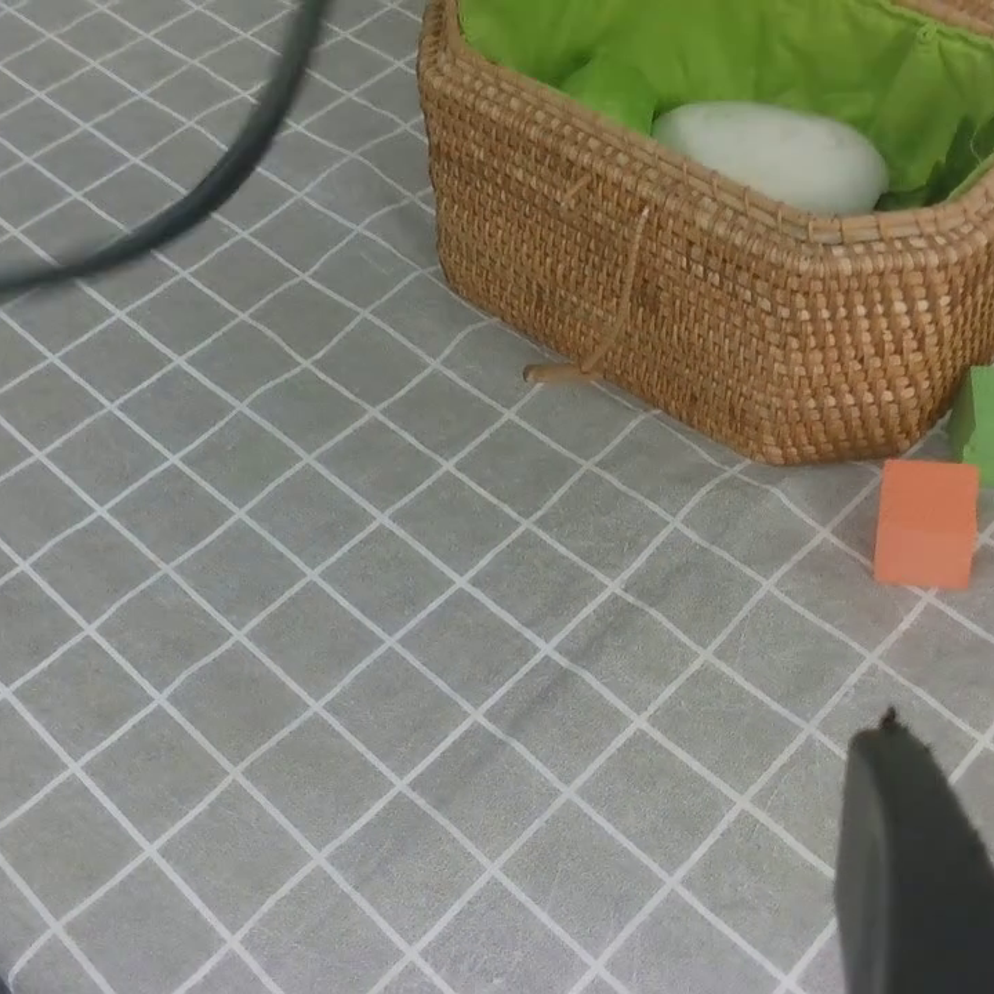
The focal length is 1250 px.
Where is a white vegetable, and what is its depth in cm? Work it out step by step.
Position in the image: (771, 151)
Endpoints: (665, 114), (886, 187)
Span in the image = sqrt((886 - 665)^2 + (187 - 114)^2) = 233 px
True span ≈ 10.6 cm
Distance from the camera = focal length * true span / span in the image = 1250 * 10.6 / 233 = 56.9 cm
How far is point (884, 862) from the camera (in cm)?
8.9
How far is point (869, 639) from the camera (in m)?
0.486
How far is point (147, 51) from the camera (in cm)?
77.5
